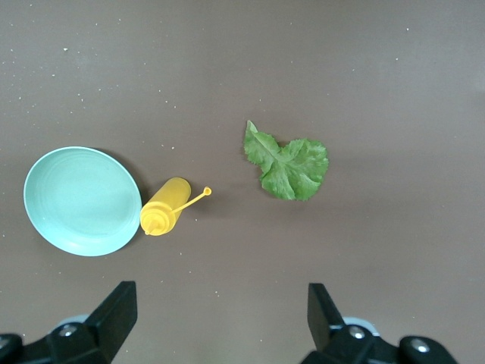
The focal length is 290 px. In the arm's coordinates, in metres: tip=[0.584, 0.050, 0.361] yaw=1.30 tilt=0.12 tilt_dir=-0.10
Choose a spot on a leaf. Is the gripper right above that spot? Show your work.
Leaf: pixel (293, 168)
Where the gripper would land: (231, 169)
Error right in the image ≈ 0.108 m
Error up in the image ≈ 0.001 m
Image right, in the arm's axes = (cos(yaw), sin(yaw)) = (cos(1.30), sin(1.30)) = (0.267, 0.964)
Image up, in the arm's axes = (-sin(yaw), cos(yaw)) = (-0.964, 0.267)
Move = error right * image right + error up * image up = 0.108 * (0.267, 0.964) + 0.001 * (-0.964, 0.267) = (0.028, 0.104) m
Goal = tip + move = (0.584, 0.050) + (0.028, 0.104) = (0.612, 0.154) m
Distance to move = sqrt(0.028^2 + 0.104^2) = 0.108 m
Lined up (within 0.02 m)? 0.108 >= 0.02, so no
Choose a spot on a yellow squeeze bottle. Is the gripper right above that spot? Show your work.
Yellow squeeze bottle: pixel (161, 212)
Where the gripper would land: (231, 169)
Error right in the image ≈ -0.090 m
Error up in the image ≈ -0.027 m
Image right, in the arm's axes = (cos(yaw), sin(yaw)) = (cos(1.30), sin(1.30)) = (0.267, 0.964)
Image up, in the arm's axes = (-sin(yaw), cos(yaw)) = (-0.964, 0.267)
Move = error right * image right + error up * image up = -0.090 * (0.267, 0.964) + (-0.027) * (-0.964, 0.267) = (0.002, -0.094) m
Goal = tip + move = (0.584, 0.050) + (0.002, -0.094) = (0.586, -0.044) m
Distance to move = sqrt(0.002^2 + (-0.094)^2) = 0.094 m
Lined up (within 0.02 m)? 0.094 >= 0.02, so no
